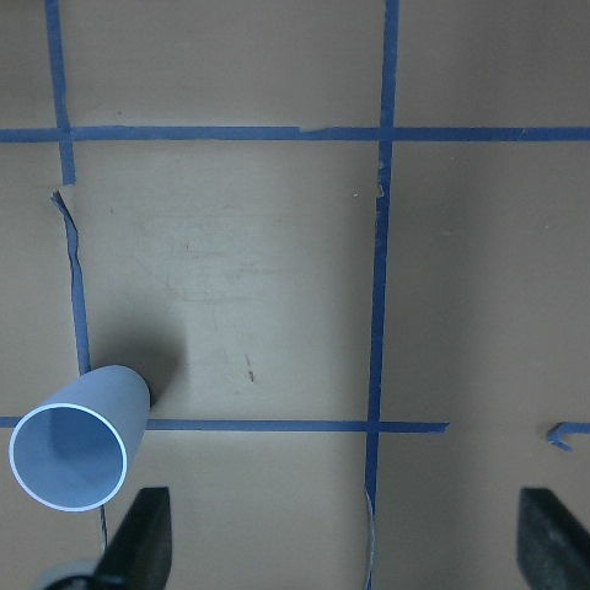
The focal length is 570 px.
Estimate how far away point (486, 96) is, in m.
0.415
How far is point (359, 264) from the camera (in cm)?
44.7
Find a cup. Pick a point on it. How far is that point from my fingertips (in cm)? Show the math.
Where the fingertips would meet: at (340, 501), depth ≈ 16.0 cm
Cup: at (73, 449), depth ≈ 43.6 cm
Ahead = object depth − fingertip depth = 43.6 − 16.0 = 27.6 cm
Right of the fingertips ≈ -18.3 cm
Down from the fingertips ≈ 5.9 cm
Straight-line distance = √(ahead² + right² + down²) = √(27.6² + (-18.3)² + 5.9²) = 33.6 cm
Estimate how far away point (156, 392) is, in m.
0.478
